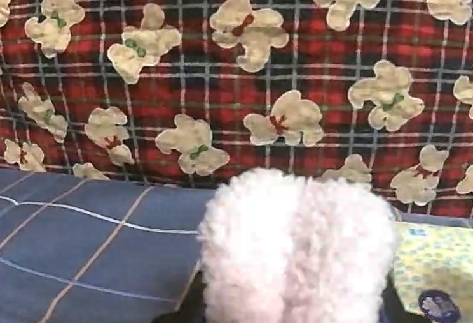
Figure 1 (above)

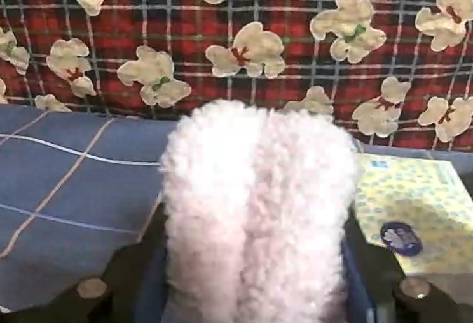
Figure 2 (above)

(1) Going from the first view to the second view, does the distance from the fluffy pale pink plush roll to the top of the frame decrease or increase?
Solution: Decrease
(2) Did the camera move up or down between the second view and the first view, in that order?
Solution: Up
